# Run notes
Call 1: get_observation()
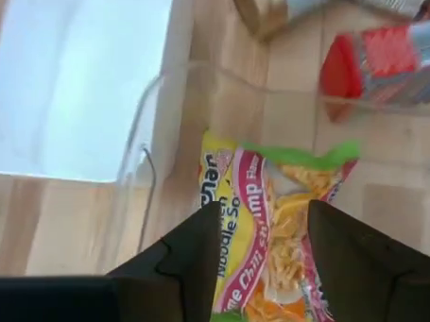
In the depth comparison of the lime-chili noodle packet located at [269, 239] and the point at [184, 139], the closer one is the lime-chili noodle packet located at [269, 239].
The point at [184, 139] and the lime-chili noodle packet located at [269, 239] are 11.9 centimeters apart.
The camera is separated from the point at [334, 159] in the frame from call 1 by 19.8 centimeters.
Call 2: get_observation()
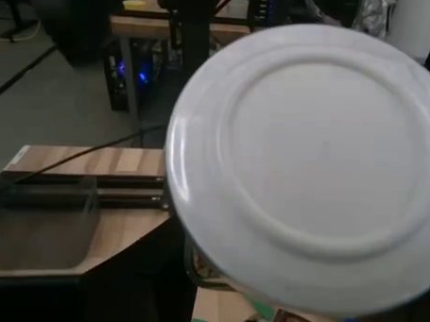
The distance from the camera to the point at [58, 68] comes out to 346.6 centimeters.
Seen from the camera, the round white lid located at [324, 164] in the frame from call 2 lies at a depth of 4.0 centimeters.
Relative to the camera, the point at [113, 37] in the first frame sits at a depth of 28.9 centimeters.
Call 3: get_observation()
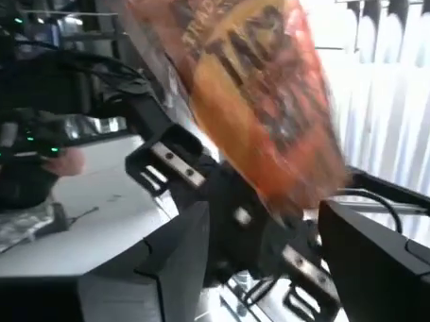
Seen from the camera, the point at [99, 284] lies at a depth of 3.9 centimeters.
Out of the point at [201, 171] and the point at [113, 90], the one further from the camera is the point at [113, 90].
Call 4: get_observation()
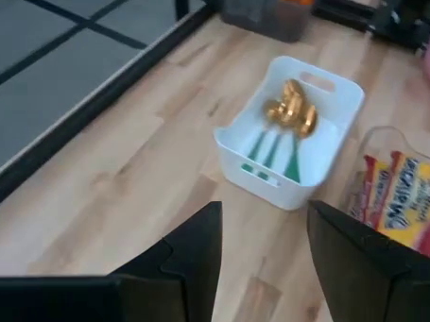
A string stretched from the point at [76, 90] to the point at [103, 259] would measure 166.1 centimeters.
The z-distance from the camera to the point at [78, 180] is 42.7 centimeters.
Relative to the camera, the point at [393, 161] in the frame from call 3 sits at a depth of 267.2 centimeters.
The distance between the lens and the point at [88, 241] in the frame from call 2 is 51.0 centimeters.
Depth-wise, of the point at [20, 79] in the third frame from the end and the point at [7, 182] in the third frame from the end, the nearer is the point at [7, 182] in the third frame from the end.
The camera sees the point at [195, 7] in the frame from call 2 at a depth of 39.8 centimeters.
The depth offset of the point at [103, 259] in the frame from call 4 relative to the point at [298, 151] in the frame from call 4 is -7.5 centimeters.
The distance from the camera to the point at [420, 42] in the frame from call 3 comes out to 214.9 centimeters.
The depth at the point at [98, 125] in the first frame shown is 27.2 centimeters.
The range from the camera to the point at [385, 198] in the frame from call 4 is 27.2 centimeters.
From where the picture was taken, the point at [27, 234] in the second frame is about 54.3 centimeters away.
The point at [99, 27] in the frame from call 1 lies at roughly 29.3 centimeters from the camera.
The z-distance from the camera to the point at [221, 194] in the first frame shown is 19.9 centimeters.
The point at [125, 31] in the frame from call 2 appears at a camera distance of 171.6 centimeters.
